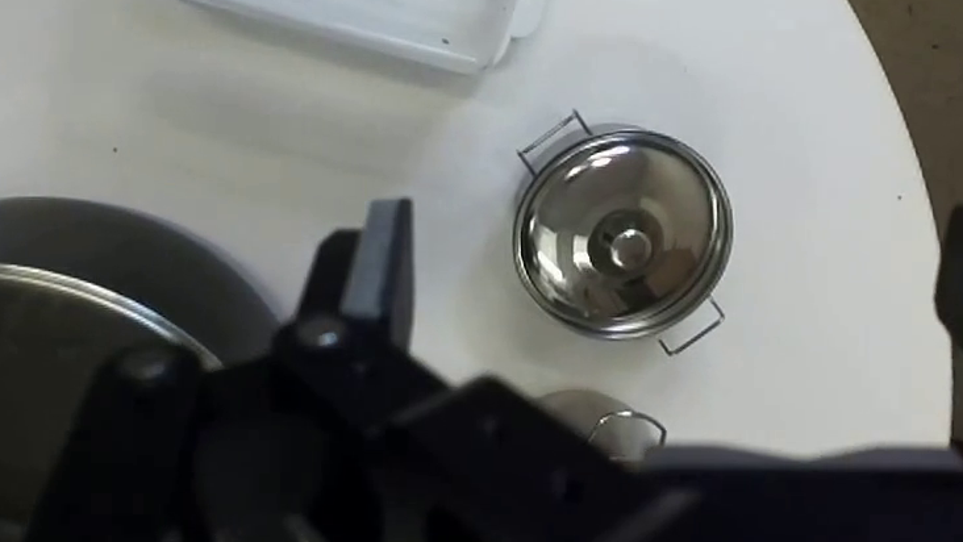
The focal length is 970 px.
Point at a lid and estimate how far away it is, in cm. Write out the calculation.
Pixel: (586, 211)
Edge pixels: (513, 233), (730, 233)
Span in pixels = 730 - 513 = 217 px
Real span ≈ 9.8 cm
Distance = focal length * real span / span in pixels = 970 * 9.8 / 217 = 43.8 cm
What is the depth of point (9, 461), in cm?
46.3
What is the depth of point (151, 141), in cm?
44.3
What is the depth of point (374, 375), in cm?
10.8
